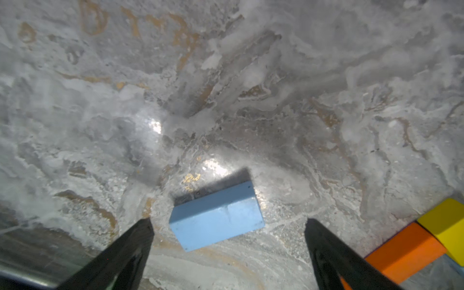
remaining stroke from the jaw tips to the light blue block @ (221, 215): 0.012 metres
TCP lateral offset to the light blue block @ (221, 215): 0.005 metres to the left
